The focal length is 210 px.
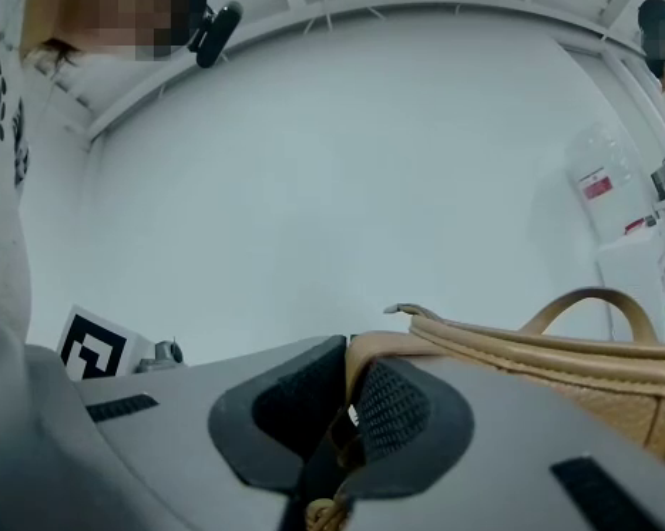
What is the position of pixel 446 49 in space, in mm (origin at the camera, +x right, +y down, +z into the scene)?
(661, -1246, 778)

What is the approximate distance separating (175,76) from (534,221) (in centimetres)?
220.9

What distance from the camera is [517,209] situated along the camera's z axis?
0.690 metres

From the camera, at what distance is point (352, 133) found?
2.661 feet

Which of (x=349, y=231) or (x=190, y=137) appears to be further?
(x=190, y=137)

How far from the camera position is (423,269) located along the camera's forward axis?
73.6 centimetres

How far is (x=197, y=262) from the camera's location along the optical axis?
0.861 m

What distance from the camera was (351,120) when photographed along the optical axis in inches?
32.14

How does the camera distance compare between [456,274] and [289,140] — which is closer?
[456,274]

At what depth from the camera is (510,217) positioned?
69.4 centimetres

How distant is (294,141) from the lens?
0.844 meters

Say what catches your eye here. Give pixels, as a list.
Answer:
- backpack (598,353)

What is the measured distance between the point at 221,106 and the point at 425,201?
3.840 ft

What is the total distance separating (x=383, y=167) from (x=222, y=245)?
2.399 ft

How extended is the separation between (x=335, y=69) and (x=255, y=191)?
31.01 inches

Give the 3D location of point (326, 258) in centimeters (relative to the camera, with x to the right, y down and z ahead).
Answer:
(-2.1, -2.5, 78.5)

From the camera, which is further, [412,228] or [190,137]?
[190,137]

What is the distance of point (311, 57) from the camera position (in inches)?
34.58
